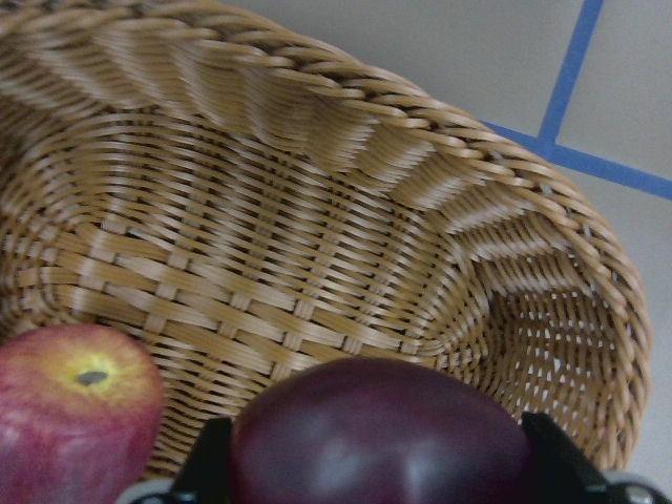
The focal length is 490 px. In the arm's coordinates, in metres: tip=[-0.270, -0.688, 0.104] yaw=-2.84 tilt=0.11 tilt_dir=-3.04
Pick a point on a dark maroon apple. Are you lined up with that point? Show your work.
Dark maroon apple: pixel (358, 429)
Going straight down, the gripper lands at: (374, 427)
Offset right in the picture ≈ -0.008 m
Offset up in the picture ≈ 0.011 m
Picture right, in the arm's axes = (cos(yaw), sin(yaw)) = (cos(-2.84), sin(-2.84)) = (-0.955, -0.297)
Picture up, in the arm's axes = (-sin(yaw), cos(yaw)) = (0.297, -0.955)
Move = offset right · picture right + offset up · picture up = -0.008 · (-0.955, -0.297) + 0.011 · (0.297, -0.955) = (0.011, -0.008) m
New position = tip + move = (-0.270, -0.688) + (0.011, -0.008) = (-0.259, -0.696) m
Length of the move = √(0.011² + (-0.008)²) = 0.014 m
Lined up (within 0.02 m)? 0.014 < 0.02, so yes
